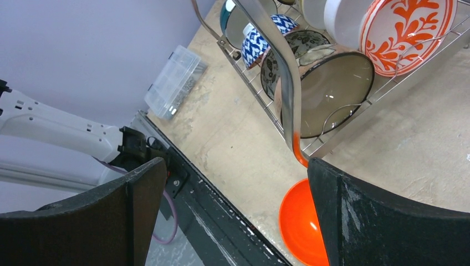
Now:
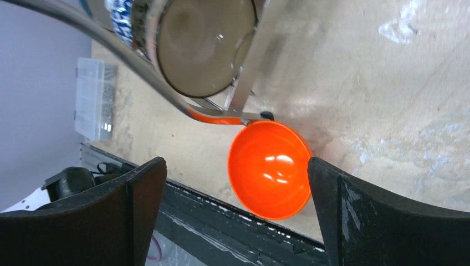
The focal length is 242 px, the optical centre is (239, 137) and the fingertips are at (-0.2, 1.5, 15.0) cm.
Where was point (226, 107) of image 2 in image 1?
[309, 154]
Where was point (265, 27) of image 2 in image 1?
[372, 109]
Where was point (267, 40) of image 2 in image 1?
[368, 119]
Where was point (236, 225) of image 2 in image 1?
[256, 251]
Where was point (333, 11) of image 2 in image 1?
[431, 120]
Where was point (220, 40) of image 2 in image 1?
[328, 99]
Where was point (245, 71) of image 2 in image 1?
[339, 134]
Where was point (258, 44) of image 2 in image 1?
[361, 118]
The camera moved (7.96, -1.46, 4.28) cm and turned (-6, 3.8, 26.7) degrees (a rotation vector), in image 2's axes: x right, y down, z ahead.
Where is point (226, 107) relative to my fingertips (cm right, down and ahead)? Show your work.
In image 1: (309, 154)
Lens distortion: small
Without the rotation = (309, 154) rotated by (6, -3.8, -26.7) degrees = (287, 100)
Parallax in x = 287 - 226 = 61 px
Pixels from centre = 287 - 239 = 48 px
Depth = (focal length × move right - pixels from centre × move ahead) / parallax = (242 × 7.96 - 48 × 4.28) / 61 = (1926.32 - 205.44) / 61 = 1720.88 / 61 = 28.2 cm
Right of the camera = (x - centre x) × depth / focal length = (226 - 239) × 28.2 / 242 = -1.5 cm
Down from the camera = (y - centre y) × depth / focal length = (107 - 137) × 28.2 / 242 = -3.5 cm
Offset = (right, down, depth) - fingertips = (-1.5, -3.5, 28.2) - (-0.2, 1.5, 15.0) = (-1.3, -5.0, 13.2) cm
Would closing now pinch that exact spot? no
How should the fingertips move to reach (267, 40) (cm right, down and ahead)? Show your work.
In image 1: (368, 119)
Lens distortion: small
Without the rotation = (368, 119) rotated by (6, -3.8, -26.7) degrees = (324, 43)
Parallax in x = 324 - 267 = 57 px
Pixels from centre = 324 - 239 = 85 px
Depth = (focal length × move right - pixels from centre × move ahead) / parallax = (242 × 7.96 - 85 × 4.28) / 57 = (1926.32 - 363.8) / 57 = 1562.52 / 57 = 27.4 cm
Right of the camera = (x - centre x) × depth / focal length = (267 - 239) × 27.4 / 242 = 3.2 cm
Down from the camera = (y - centre y) × depth / focal length = (40 - 137) × 27.4 / 242 = -11.0 cm
Offset = (right, down, depth) - fingertips = (3.2, -11.0, 27.4) - (-0.2, 1.5, 15.0) = (3.4, -12.5, 12.4) cm
Would closing now pinch that exact spot? no
